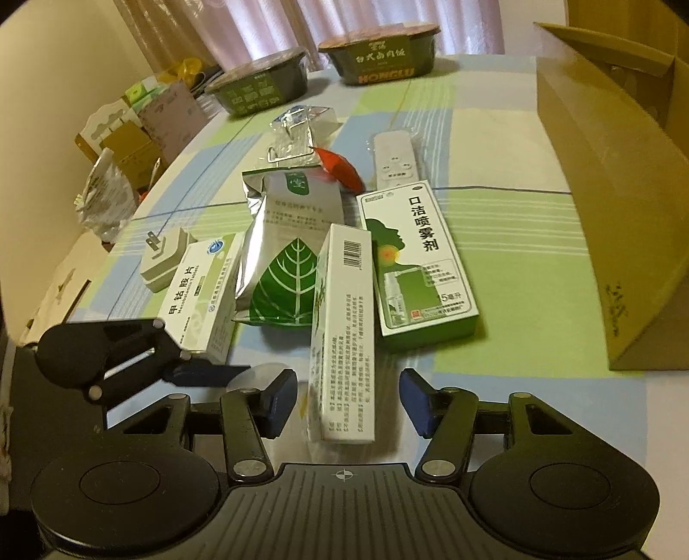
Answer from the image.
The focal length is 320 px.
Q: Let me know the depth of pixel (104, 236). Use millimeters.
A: About 930mm
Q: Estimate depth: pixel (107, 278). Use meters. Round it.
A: About 0.37m
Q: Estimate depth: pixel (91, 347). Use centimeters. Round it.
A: About 13cm
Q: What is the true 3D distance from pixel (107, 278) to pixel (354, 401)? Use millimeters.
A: About 413mm
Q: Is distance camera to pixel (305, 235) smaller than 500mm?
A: Yes
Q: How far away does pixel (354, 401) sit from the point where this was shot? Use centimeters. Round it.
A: About 15cm
